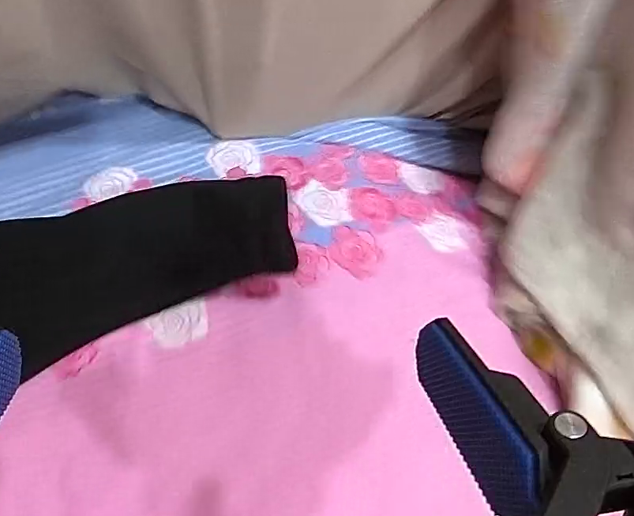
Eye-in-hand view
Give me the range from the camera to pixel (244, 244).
~28.0 centimeters
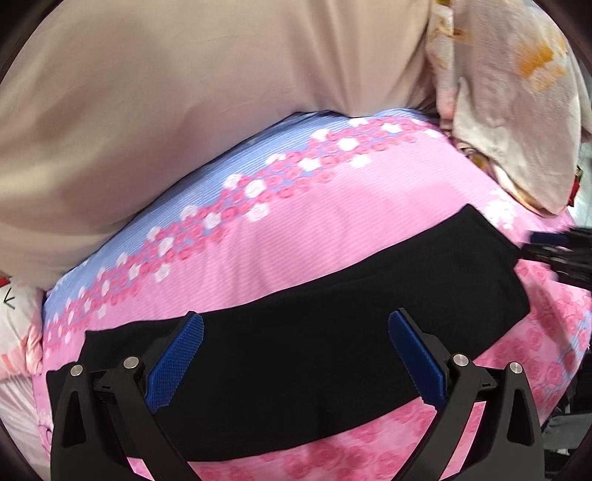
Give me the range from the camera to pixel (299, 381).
~18.8 centimeters
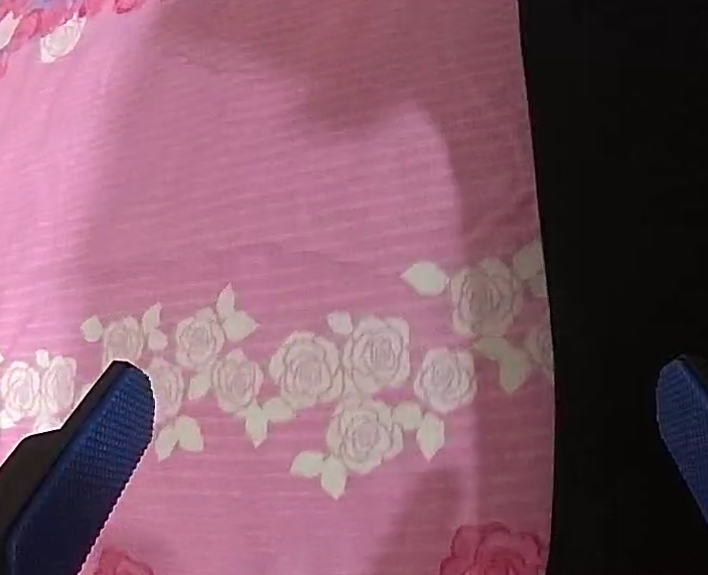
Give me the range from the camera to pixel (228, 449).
~20.9 centimeters
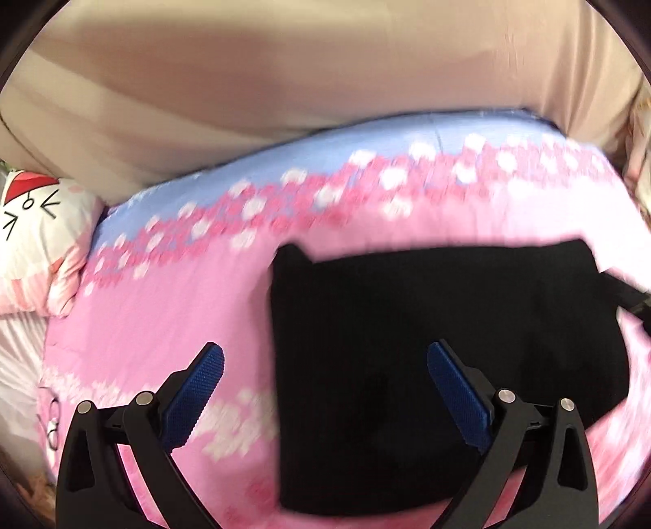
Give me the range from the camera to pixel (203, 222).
~33.7 centimeters
